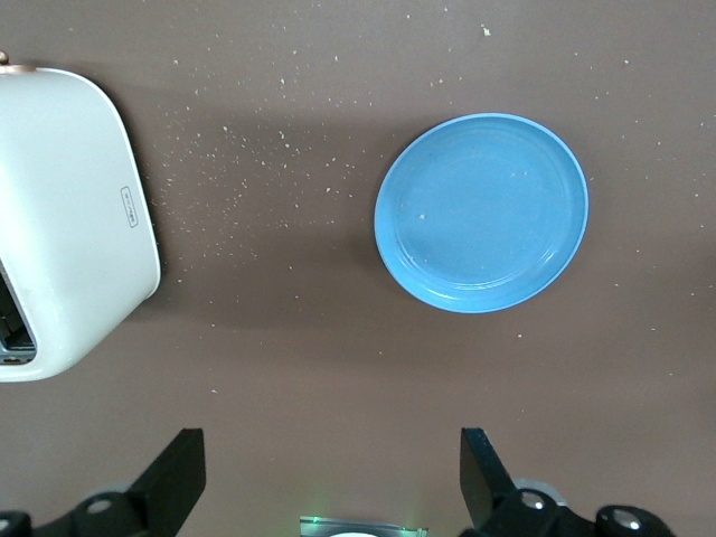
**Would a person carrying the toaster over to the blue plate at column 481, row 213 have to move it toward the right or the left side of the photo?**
right

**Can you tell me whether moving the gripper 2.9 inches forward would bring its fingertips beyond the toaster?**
no

